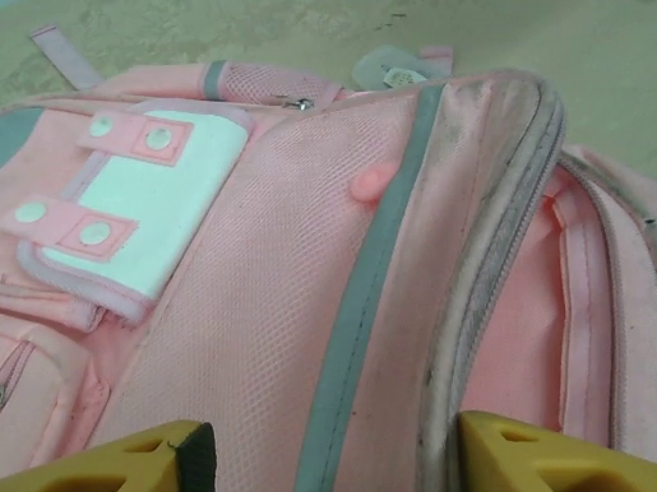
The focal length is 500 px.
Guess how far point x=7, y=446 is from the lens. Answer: Roughly 15.9 cm.
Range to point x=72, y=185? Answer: Roughly 22.8 cm.
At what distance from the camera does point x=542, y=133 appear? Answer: Roughly 12.2 cm.
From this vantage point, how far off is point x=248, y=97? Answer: Roughly 31.4 cm.
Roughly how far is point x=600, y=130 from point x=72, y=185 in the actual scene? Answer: Roughly 32.0 cm.
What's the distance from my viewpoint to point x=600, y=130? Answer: Roughly 33.2 cm.
